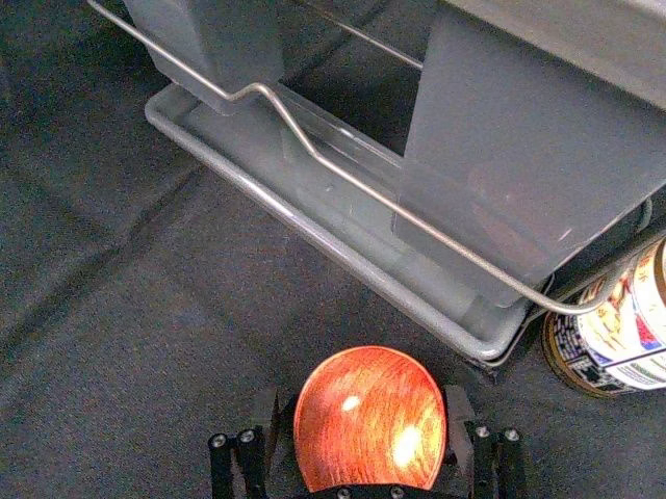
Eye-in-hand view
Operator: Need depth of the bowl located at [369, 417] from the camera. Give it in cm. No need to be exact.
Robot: 17 centimeters
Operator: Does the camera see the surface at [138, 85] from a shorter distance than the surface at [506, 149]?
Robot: no
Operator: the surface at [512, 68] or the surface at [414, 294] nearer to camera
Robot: the surface at [512, 68]
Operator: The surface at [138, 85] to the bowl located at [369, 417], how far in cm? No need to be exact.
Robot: 25 centimeters
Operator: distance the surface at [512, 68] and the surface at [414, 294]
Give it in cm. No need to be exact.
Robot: 12 centimeters
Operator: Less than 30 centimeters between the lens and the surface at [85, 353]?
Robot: yes
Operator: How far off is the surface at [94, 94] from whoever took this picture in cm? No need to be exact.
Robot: 26 centimeters
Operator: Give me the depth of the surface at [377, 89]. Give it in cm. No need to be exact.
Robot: 27 centimeters
